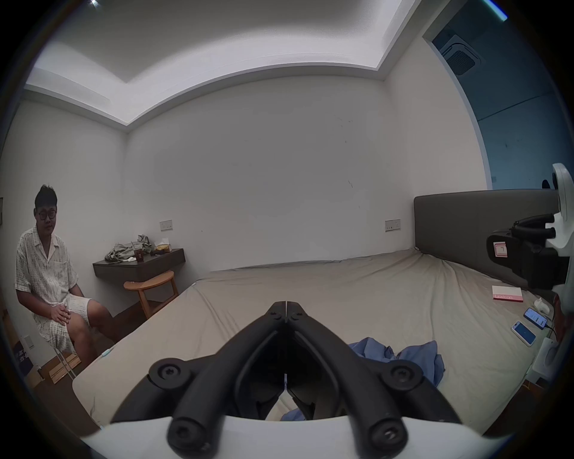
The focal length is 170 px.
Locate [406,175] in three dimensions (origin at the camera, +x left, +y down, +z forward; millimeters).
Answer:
(-1150, -535, 1335)

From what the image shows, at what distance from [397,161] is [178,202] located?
2150 mm

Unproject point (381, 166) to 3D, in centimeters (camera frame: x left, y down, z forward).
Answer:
(-86.4, -58.6, 133.9)

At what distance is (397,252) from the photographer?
1.340m

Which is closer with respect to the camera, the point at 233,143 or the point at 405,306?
the point at 405,306

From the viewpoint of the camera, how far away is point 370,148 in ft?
4.352

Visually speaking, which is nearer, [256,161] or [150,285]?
[150,285]

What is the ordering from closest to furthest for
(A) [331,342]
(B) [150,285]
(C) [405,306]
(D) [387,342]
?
(A) [331,342]
(D) [387,342]
(C) [405,306]
(B) [150,285]

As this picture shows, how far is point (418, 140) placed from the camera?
1.103 meters

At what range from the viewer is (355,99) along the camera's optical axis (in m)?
1.276

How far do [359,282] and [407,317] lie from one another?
0.421 metres

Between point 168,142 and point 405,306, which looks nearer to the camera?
point 405,306

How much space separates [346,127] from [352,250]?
1.134 m

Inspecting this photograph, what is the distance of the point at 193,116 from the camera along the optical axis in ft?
4.382

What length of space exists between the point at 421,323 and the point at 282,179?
4.403 feet

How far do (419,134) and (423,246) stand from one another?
40.03 inches

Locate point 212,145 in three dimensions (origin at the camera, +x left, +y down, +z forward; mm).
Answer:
(701, -793, 1366)

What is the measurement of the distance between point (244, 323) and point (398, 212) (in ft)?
5.025

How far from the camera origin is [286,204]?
4.602 ft

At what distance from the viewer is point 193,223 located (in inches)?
56.97

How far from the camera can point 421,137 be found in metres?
1.056

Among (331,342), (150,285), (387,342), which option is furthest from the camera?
(150,285)

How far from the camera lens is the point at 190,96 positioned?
125.2 centimetres
